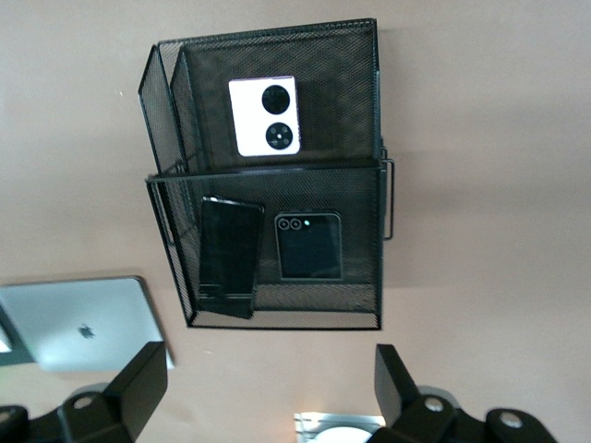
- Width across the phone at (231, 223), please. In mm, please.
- 71 millimeters
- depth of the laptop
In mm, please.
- 685 millimeters
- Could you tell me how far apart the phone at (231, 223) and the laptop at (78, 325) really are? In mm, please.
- 484 millimeters
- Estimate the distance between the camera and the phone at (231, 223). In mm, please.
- 411 millimeters
